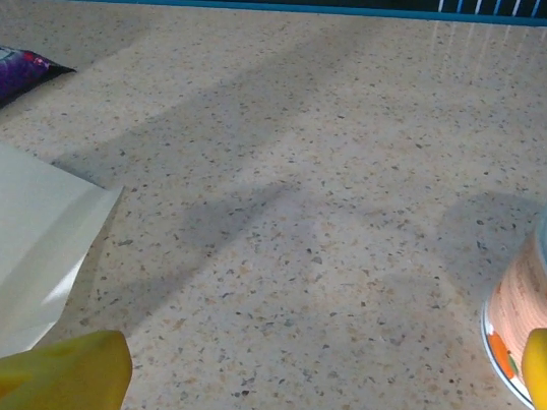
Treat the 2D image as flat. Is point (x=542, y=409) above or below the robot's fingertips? below
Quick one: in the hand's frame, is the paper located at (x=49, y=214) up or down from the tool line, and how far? down by 31 millimetres
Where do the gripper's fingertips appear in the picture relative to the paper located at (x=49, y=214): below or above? below
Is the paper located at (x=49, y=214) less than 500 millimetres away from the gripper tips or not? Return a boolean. true
